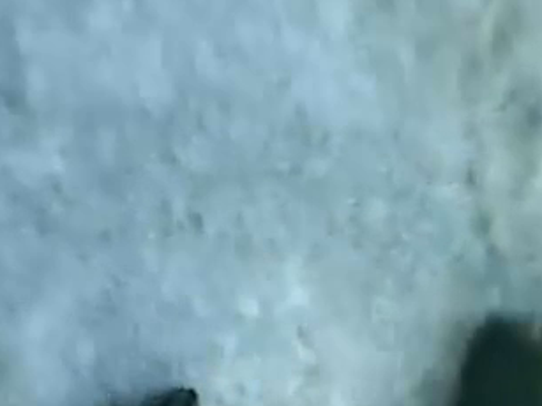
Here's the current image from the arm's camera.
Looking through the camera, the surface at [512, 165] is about 12.4cm away.
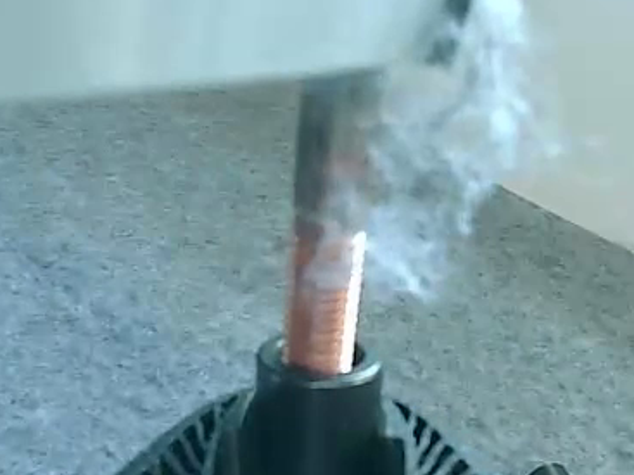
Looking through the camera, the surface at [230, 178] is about 48.0cm away.
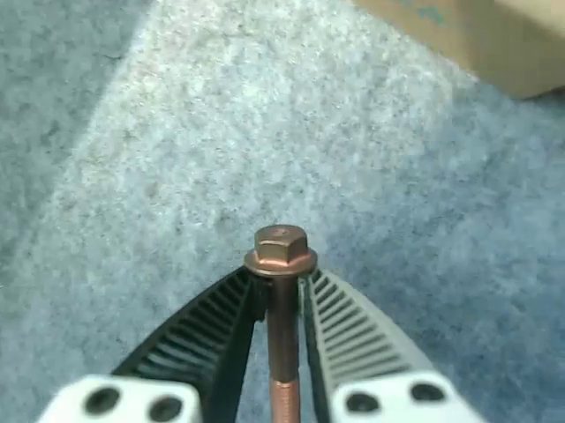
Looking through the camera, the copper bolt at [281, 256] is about 11.5cm away.
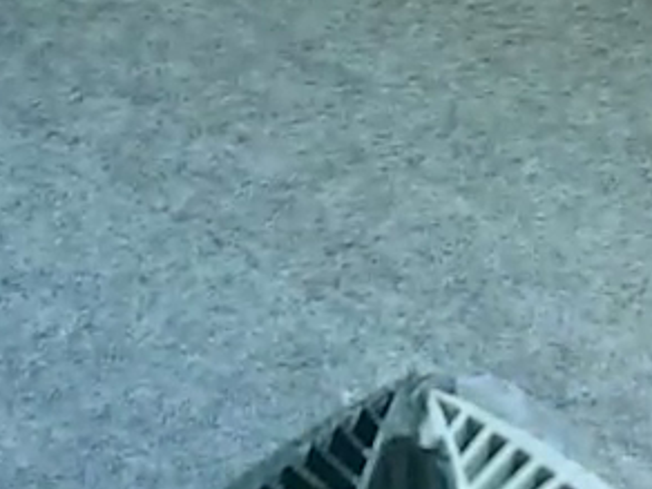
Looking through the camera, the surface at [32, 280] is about 32.8cm away.
